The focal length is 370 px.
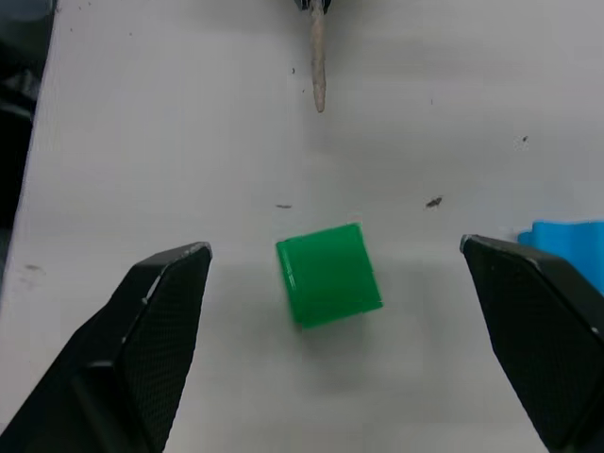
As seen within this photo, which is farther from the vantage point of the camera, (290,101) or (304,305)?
(290,101)

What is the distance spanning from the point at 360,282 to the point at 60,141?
0.132 meters

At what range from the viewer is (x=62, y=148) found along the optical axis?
148mm

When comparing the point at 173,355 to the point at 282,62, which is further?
the point at 282,62

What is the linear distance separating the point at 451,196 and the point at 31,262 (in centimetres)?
16.3

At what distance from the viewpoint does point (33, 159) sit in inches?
5.74

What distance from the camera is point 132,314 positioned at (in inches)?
2.47

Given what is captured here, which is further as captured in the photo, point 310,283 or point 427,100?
point 427,100

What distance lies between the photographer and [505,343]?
82mm

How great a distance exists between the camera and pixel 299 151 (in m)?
0.151

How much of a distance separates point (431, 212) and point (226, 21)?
4.82 inches

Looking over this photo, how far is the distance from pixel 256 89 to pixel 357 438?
0.134 m

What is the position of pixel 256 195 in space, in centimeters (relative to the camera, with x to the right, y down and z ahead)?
(-1.8, -1.1, 14.5)

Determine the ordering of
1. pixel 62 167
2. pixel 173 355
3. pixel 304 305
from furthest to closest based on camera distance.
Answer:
pixel 62 167, pixel 304 305, pixel 173 355

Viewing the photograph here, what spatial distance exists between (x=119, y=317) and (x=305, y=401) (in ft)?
0.229

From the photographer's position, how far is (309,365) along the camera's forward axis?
0.383ft

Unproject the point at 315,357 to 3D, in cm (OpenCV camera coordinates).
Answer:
(0.4, 4.3, 11.8)

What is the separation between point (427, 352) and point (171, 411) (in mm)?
70

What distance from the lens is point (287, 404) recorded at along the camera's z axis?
0.362ft

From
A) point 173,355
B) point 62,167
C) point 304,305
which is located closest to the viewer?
point 173,355

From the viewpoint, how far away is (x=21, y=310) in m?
0.131

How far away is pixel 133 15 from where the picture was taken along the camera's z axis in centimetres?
16.5

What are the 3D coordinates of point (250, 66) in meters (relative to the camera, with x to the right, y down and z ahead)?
(-0.022, -0.068, 0.159)
